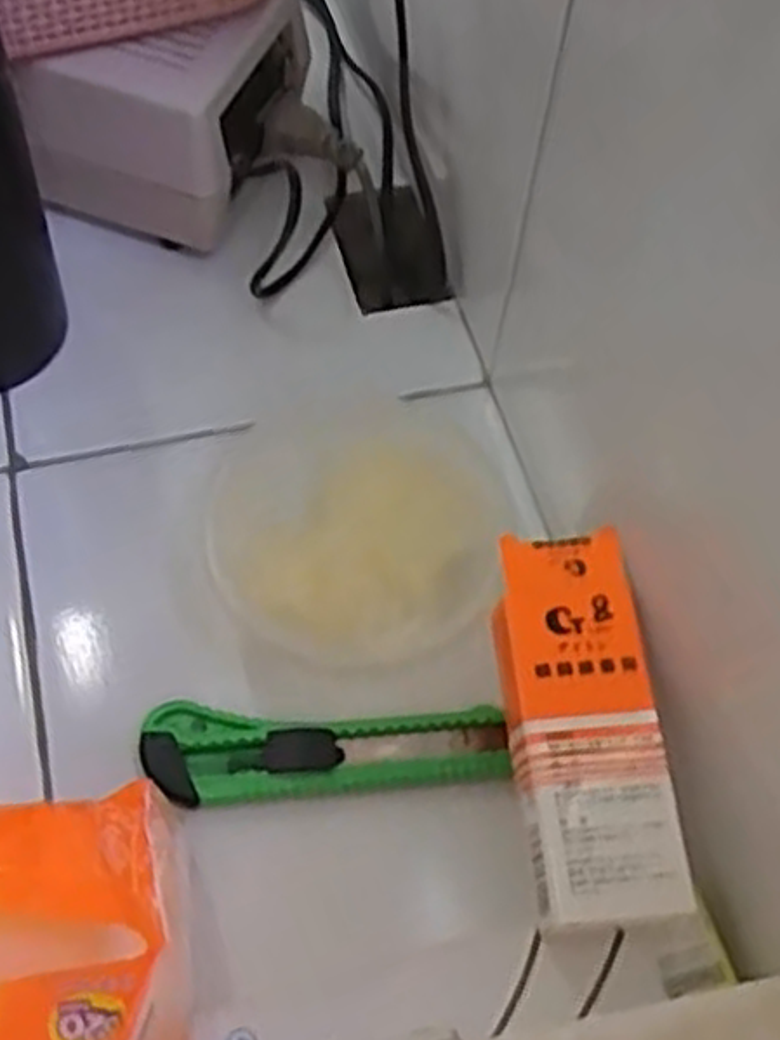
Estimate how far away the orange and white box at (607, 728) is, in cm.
34.6
